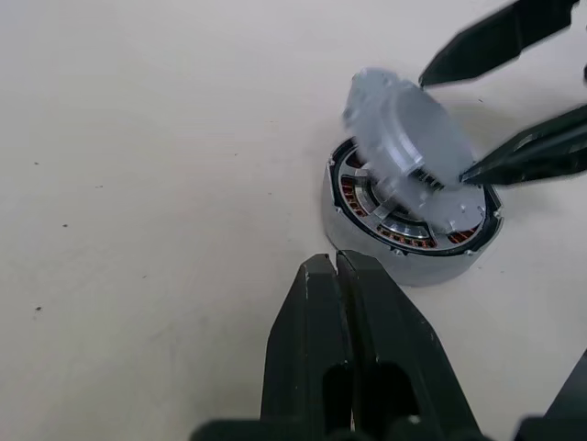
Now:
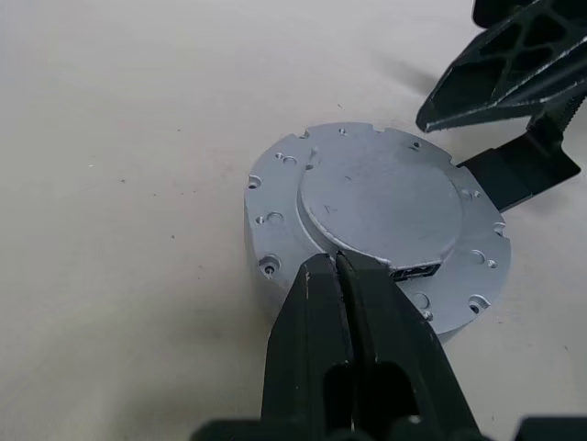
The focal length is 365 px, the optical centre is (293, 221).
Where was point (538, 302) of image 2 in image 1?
[555, 280]
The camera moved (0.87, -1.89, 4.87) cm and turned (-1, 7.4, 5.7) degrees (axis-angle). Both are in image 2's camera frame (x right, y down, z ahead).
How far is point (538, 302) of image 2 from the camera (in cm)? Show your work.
Match in image 1: (555, 280)
Lens distortion: small
With the camera's turn undone = (555, 280) rotated by (1, -7.4, -5.7) degrees = (493, 247)
Parallax in y = 247 − 302 = -55 px
Pixels from centre = 247 − 221 = 26 px
Depth = (focal length × move down − pixels from centre × move ahead) ÷ parallax = (365 × (-1.89) − 26 × 4.87) ÷ (-55) = (-689.85 − 126.62) ÷ (-55) = -816.47 ÷ (-55) = 14.8 cm
